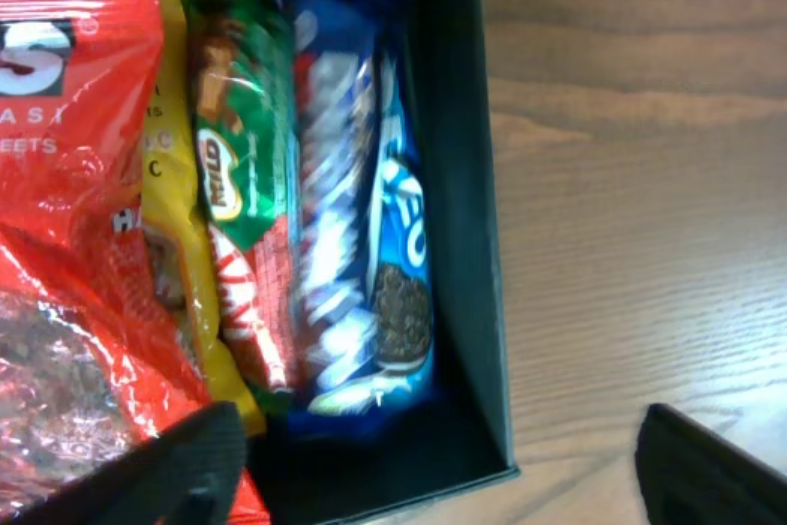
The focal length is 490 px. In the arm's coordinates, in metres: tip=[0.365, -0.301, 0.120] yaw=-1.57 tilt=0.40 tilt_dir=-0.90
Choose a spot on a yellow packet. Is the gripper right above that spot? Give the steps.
Yellow packet: pixel (180, 249)
Spot straight below the gripper: (360, 307)
Error right in the picture ≈ -0.055 m
Error up in the picture ≈ 0.023 m
Picture right, in the arm's axes = (cos(yaw), sin(yaw)) = (cos(-1.57), sin(-1.57)) = (0.001, -1.000)
Picture up, in the arm's axes = (-sin(yaw), cos(yaw)) = (1.000, 0.001)
Move = error right × picture right + error up × picture up = -0.055 × (0.001, -1.000) + 0.023 × (1.000, 0.001) = (0.023, 0.055) m
Target = tip + move = (0.365, -0.301) + (0.023, 0.055) = (0.388, -0.246) m
Distance to move = √(0.023² + 0.055²) = 0.060 m
Lined up (within 0.02 m)? 0.060 ≥ 0.02, so no
